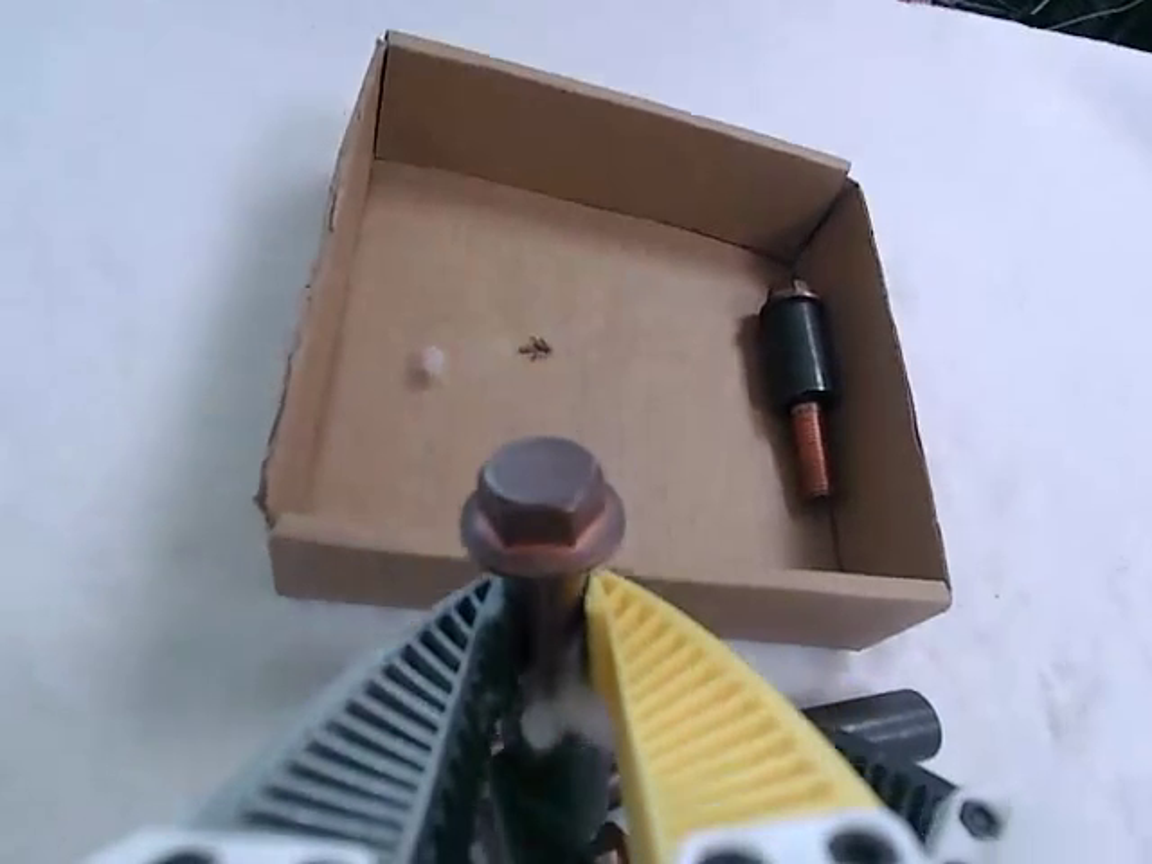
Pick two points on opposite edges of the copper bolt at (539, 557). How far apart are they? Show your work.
True span ≈ 1.9 cm
Endpoints: (461, 523), (586, 578)
Span in pixels = √((586 - 461)² + (578 - 523)²) = 137 px
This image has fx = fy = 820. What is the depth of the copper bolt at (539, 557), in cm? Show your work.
Distance = focal length · true span / span in pixels = 820 · 1.9 / 137 = 11.4 cm
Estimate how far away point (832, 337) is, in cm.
25.6
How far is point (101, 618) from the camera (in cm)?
16.9
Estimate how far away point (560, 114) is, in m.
0.25
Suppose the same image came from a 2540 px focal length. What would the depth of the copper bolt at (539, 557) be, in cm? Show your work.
Distance = focal length · true span / span in pixels = 2540 · 1.9 / 137 = 35.2 cm
